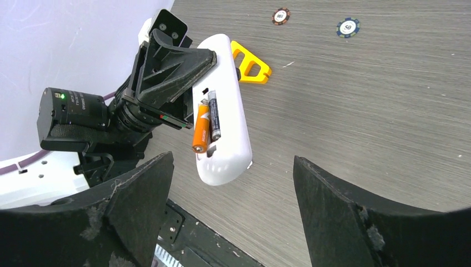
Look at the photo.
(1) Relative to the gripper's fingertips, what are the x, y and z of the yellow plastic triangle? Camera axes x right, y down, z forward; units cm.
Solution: 3.3, -17.6, 36.5
